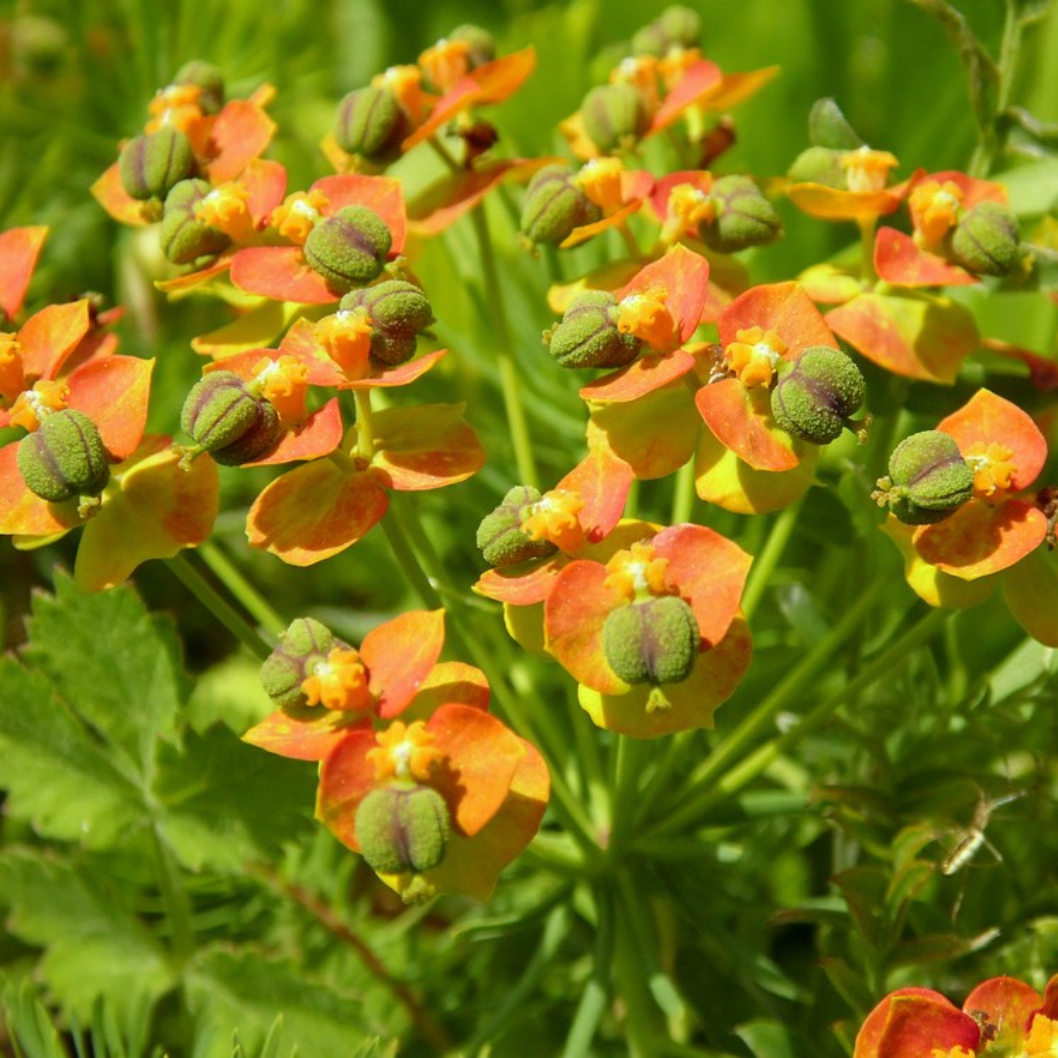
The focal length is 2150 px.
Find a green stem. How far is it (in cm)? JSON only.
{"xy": [504, 349], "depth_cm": 8.6}
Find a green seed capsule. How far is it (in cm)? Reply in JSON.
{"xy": [652, 641], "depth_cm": 6.8}
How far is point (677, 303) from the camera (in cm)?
7.5
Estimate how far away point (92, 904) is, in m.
0.087
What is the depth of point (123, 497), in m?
0.076
